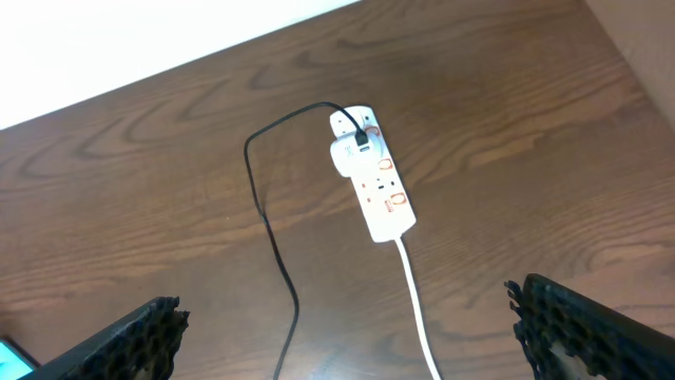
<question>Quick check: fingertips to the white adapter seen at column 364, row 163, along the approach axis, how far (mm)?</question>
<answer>Around 367 mm.</answer>
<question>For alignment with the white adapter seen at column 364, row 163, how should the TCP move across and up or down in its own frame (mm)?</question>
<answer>38 mm right / 91 mm down.</answer>
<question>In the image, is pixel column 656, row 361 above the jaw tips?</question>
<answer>No.</answer>
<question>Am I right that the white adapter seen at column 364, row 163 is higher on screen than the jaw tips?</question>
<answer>Yes.</answer>
